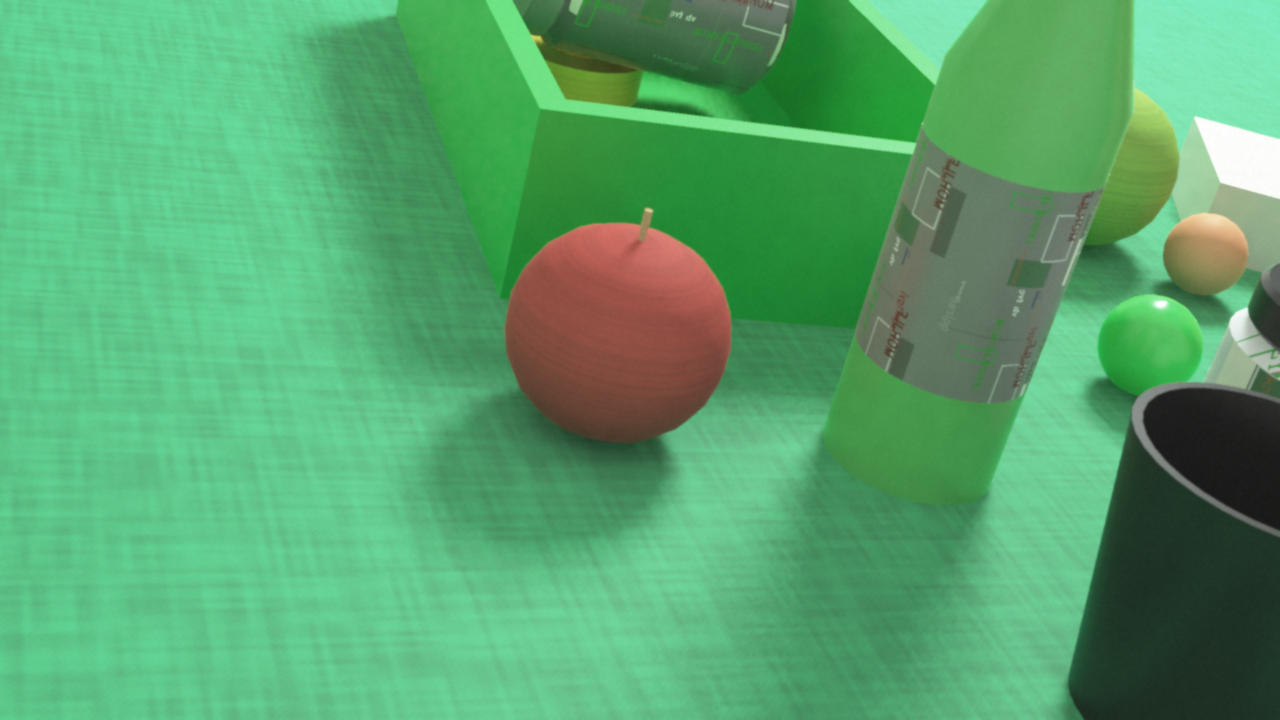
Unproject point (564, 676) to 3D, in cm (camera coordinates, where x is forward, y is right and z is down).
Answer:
(45.0, -2.0, 8.3)

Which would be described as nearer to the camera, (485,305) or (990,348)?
(990,348)

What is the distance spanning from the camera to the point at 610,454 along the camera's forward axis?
1.810ft

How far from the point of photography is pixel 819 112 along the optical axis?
0.832m

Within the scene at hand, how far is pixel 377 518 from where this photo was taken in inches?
19.39

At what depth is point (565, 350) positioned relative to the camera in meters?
0.521

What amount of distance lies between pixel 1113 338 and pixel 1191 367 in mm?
31

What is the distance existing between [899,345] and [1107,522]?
0.103 m

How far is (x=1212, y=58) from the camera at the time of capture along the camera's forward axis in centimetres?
118.2

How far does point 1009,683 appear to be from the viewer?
0.492 metres

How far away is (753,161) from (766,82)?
28.3 cm

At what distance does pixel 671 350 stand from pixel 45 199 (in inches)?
9.73

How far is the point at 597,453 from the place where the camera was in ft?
1.806

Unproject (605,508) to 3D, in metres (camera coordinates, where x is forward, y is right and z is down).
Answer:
(0.524, -0.010, 0.045)

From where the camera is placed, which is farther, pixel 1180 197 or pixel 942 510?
pixel 1180 197

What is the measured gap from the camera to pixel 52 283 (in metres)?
0.566

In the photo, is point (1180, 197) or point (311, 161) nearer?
point (311, 161)
